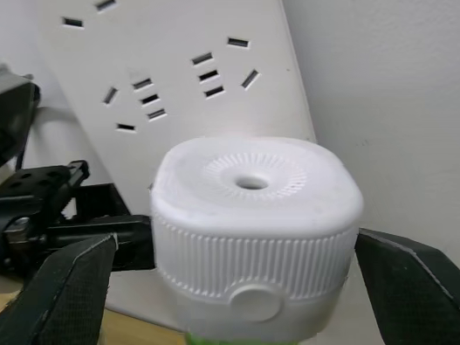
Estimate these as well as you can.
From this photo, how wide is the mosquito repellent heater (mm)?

roughly 50 mm

